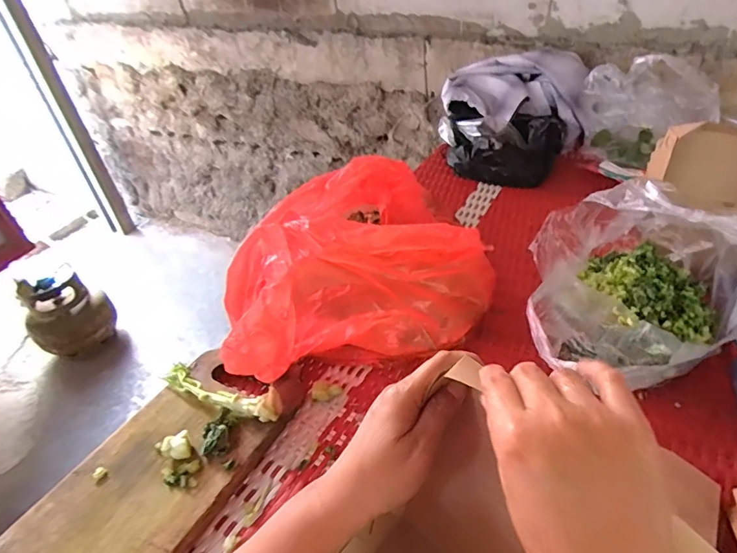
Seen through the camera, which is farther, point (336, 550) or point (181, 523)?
point (181, 523)

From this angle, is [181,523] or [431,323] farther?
[431,323]

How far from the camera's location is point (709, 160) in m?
0.546

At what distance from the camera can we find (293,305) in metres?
0.481

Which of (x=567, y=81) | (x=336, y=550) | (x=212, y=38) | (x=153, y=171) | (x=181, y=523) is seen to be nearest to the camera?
(x=336, y=550)

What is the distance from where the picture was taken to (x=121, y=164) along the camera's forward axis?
2.129 metres

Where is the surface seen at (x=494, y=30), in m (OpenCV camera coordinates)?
(0.326, -0.632, 1.154)

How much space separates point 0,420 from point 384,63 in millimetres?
1578

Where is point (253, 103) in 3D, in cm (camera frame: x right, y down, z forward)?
(-40.9, -62.4, 170.1)

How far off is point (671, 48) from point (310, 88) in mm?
1024

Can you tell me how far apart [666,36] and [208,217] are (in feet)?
5.983

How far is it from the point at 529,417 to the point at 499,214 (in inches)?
24.32

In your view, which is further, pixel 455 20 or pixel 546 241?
pixel 455 20

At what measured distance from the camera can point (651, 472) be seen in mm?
200

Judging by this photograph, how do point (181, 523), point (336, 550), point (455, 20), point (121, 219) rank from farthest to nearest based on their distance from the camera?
point (121, 219) → point (455, 20) → point (181, 523) → point (336, 550)

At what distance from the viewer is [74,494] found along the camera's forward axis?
17.45 inches

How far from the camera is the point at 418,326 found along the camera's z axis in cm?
49.9

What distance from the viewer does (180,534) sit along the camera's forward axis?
0.402 m

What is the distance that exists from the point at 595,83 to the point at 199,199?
5.674 feet

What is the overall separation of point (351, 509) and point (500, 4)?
47.75 inches

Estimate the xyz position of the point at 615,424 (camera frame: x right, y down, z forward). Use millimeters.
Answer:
(117, 70, 207)

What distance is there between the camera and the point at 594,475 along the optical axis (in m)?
0.195

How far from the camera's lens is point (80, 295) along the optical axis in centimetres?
156.9
